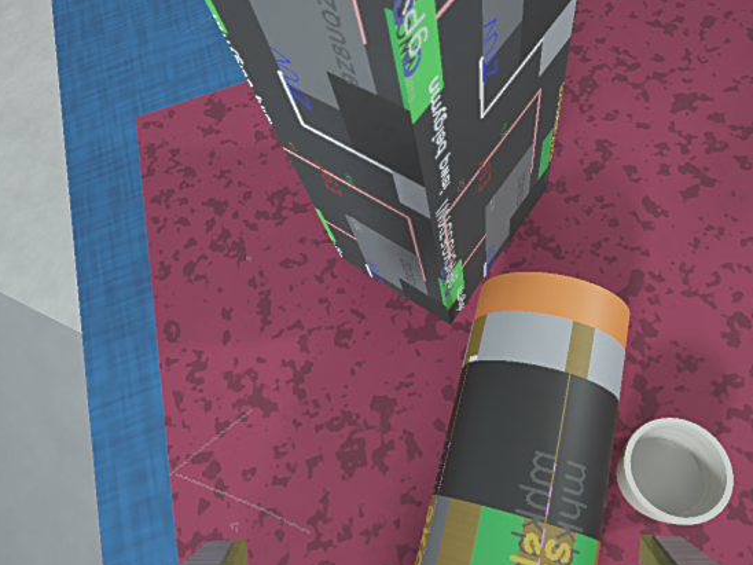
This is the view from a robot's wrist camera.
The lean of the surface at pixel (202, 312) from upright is 90°.
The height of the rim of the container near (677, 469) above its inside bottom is 2.0 centimeters.
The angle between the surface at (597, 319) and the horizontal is 31°.
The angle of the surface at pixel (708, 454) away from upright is 3°.
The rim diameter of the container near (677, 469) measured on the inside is 3.0 centimeters.
